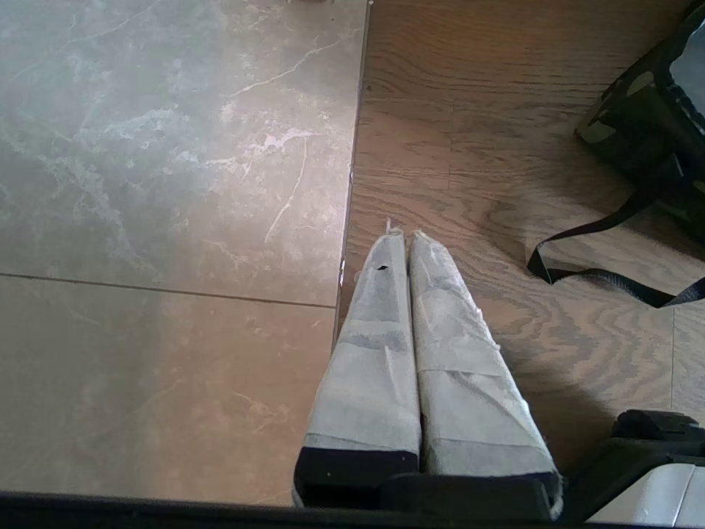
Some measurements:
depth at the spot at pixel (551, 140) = 614 mm
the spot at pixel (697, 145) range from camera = 463 mm
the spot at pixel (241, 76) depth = 633 mm
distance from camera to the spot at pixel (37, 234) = 605 mm
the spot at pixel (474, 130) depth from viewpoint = 619 mm
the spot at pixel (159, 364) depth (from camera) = 580 mm
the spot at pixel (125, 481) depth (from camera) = 565 mm
